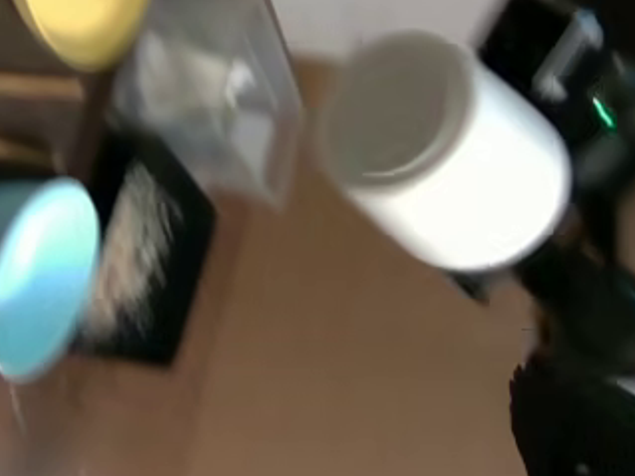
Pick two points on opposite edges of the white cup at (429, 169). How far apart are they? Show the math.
True size ~ 6.2 cm
Endpoints: (381, 225), (504, 84)
Size in pixels = sqrt((504 - 381)**2 + (225 - 84)**2) = 187 px
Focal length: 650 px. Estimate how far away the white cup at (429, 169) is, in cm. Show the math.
Distance = focal length * true size / size in pixels = 650 * 6.2 / 187 = 21.6 cm
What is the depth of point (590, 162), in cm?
33.4
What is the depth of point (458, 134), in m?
0.197
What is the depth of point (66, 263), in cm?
45.2
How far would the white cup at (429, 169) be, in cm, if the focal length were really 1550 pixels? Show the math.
Distance = focal length * true size / size in pixels = 1550 * 6.2 / 187 = 51.4 cm
